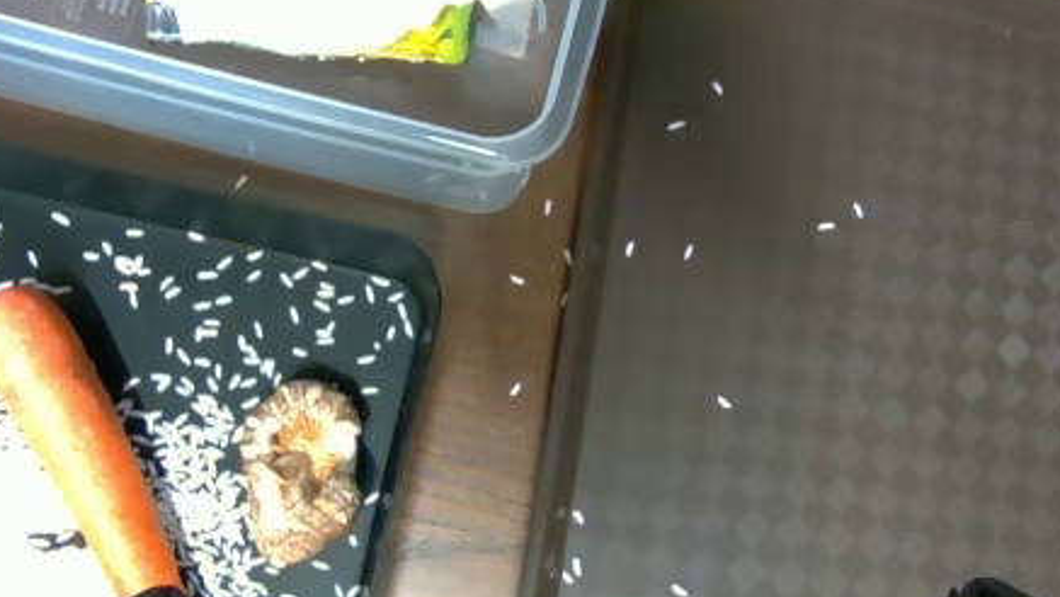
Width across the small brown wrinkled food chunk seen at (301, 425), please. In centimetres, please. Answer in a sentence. The small brown wrinkled food chunk seen at (301, 425) is approximately 3.6 cm in width.
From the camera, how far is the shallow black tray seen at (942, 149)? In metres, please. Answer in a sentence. The camera is separated from the shallow black tray seen at (942, 149) by 0.341 m.
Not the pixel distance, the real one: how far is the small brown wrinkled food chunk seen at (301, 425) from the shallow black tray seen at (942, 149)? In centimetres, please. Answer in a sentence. The small brown wrinkled food chunk seen at (301, 425) and the shallow black tray seen at (942, 149) are 28.8 cm apart.
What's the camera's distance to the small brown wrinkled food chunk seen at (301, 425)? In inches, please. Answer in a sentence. The estimated depth of the small brown wrinkled food chunk seen at (301, 425) from the camera is 11.1 in.
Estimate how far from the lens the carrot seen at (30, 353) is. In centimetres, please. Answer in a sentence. The distance from the camera to the carrot seen at (30, 353) is 26.5 cm.
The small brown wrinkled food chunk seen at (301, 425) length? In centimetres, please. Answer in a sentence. The longest visible dimension of the small brown wrinkled food chunk seen at (301, 425) is 6.2 cm.
